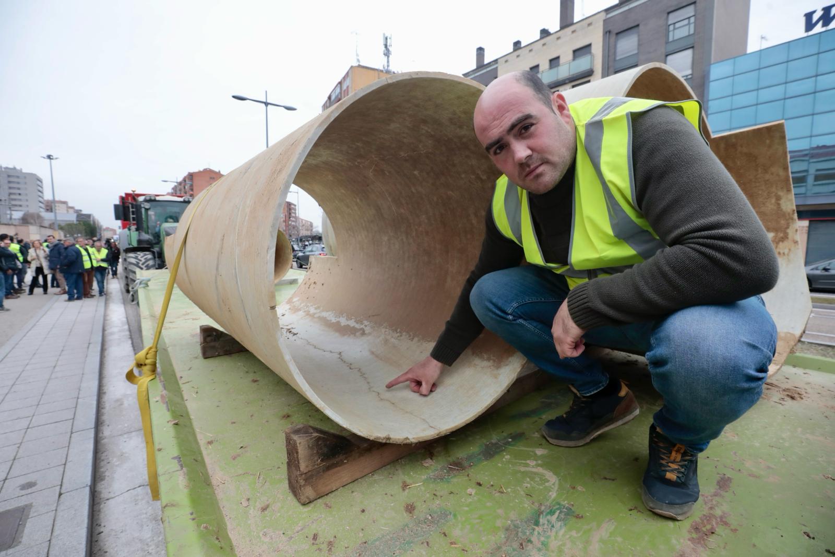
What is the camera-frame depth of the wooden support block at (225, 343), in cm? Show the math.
Edge pixels: (200, 348), (245, 348)
Physical span across the line of sight ≈ 32.2 cm
Span in pixels = 245 − 200 = 45 px
Focal length ≈ 410 px
Depth = focal length × physical span / span in pixels = 410 × 32.2 / 45 = 293.4 cm
